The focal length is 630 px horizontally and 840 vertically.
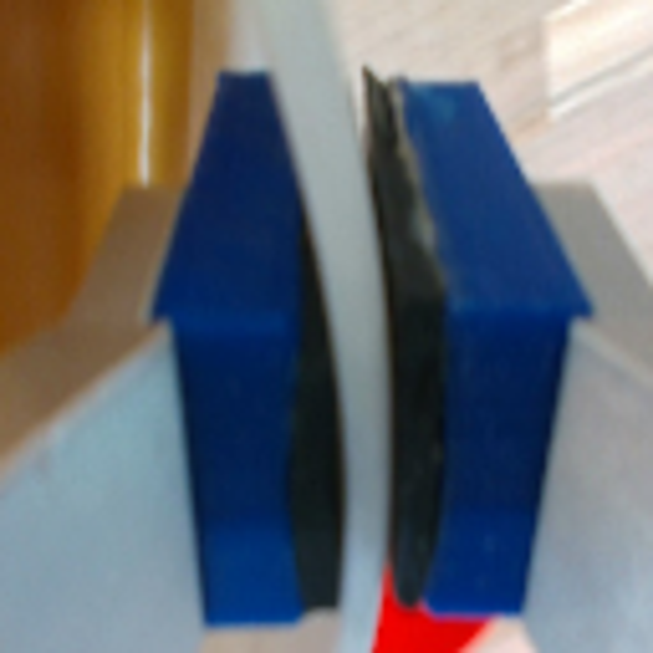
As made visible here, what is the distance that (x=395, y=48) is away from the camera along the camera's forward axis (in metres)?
0.257

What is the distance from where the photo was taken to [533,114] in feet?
0.912

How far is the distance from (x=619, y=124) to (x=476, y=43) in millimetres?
78

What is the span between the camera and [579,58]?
27.4 cm

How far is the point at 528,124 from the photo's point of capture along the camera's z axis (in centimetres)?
27.9

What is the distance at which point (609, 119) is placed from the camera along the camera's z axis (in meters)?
0.286

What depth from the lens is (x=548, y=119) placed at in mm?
280

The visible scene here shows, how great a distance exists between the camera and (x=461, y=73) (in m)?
0.266

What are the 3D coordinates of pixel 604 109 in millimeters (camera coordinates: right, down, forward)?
(124, -72, 284)

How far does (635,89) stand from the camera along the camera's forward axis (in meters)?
0.284

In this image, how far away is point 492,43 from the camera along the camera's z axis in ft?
0.866

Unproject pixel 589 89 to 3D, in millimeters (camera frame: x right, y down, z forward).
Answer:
(115, -77, 279)

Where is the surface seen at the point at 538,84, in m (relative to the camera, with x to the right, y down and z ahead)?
(0.091, -0.078, 0.274)
